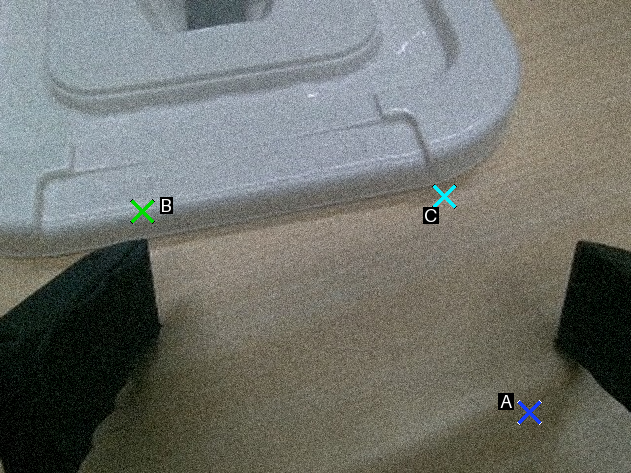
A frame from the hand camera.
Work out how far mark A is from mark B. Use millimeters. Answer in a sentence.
A string stretched from mark A to mark B would measure 98 mm.
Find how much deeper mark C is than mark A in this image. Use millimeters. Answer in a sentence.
In this image, mark C is behind mark A by roughly 24 mm.
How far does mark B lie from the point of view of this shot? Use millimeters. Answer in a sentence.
The scene depth at mark B is 102 mm.
